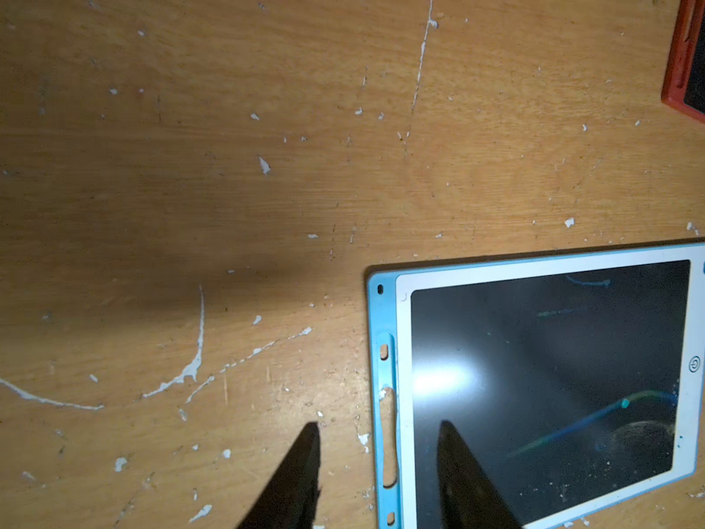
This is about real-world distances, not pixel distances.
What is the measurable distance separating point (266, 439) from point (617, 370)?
0.810ft

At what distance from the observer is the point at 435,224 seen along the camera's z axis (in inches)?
6.59

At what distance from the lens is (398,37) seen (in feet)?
0.500

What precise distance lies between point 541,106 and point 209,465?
0.265m

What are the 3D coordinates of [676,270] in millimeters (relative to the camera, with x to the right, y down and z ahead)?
(247, 4, 210)

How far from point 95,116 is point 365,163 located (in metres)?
0.117

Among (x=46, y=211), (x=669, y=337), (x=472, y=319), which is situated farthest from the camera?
(x=669, y=337)

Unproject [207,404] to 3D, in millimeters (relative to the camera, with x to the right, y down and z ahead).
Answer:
(-72, 65, 152)

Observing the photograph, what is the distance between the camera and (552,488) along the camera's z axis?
0.672 feet

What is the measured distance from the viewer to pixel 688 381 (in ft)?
0.742

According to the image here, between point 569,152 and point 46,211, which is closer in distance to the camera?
point 46,211

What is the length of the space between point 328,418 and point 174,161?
0.143 metres

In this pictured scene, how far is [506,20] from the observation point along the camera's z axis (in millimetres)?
163

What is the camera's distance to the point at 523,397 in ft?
0.626

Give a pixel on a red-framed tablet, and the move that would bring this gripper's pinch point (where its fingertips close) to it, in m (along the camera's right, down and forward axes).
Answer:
[690,91], offset (0.231, -0.165, 0.098)

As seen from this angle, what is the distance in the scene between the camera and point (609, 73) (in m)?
0.182

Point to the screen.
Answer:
(543, 366)

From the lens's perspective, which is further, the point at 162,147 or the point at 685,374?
the point at 685,374

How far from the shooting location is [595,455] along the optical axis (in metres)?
0.211
